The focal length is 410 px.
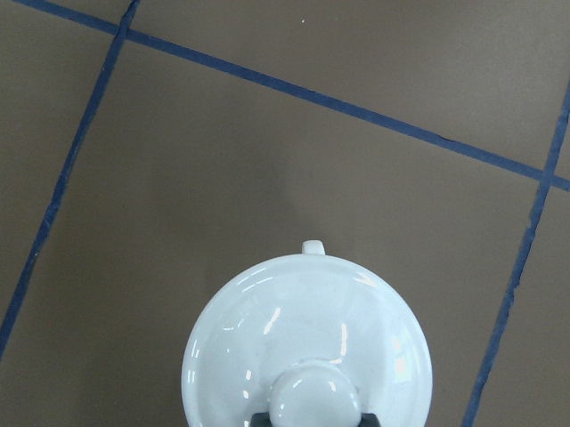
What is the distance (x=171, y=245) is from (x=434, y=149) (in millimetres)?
243

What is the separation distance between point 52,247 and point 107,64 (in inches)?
6.52

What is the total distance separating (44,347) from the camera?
34.8 centimetres

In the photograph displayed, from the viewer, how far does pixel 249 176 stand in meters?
0.360

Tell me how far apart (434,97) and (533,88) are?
0.297ft

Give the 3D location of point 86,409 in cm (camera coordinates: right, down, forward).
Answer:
(-16.7, 16.3, 34.6)

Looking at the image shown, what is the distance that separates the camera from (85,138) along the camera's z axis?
0.359 m

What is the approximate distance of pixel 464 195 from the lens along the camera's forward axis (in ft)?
1.189

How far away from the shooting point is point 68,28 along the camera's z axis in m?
0.363

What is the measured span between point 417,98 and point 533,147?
11.2cm

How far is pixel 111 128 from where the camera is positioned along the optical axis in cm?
35.9

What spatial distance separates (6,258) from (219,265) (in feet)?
0.595

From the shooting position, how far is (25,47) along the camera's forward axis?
14.27 inches

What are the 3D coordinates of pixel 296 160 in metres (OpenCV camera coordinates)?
(0.009, -0.048, 0.361)

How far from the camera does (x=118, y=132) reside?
359 millimetres

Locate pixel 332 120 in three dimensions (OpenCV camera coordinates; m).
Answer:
(0.041, -0.084, 0.364)

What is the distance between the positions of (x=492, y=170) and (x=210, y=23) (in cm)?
28.0

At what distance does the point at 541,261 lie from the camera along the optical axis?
36.0cm
